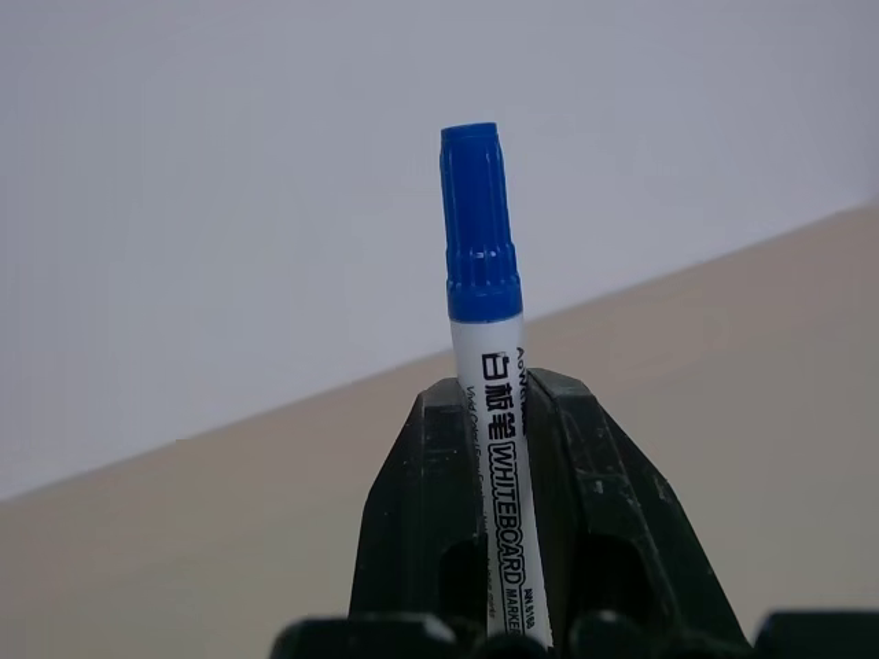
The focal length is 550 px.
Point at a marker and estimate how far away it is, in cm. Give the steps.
Position in the image: (484, 275)
Endpoints: (462, 389), (526, 383)
Apparent size = √((526 − 462)² + (389 − 383)²) = 64 px
Physical size ≈ 1.1 cm
Depth = focal length × physical size / apparent size = 550 × 1.1 / 64 = 9.5 cm
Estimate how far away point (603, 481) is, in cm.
6.7
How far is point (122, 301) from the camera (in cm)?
50.2
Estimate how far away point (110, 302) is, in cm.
49.9
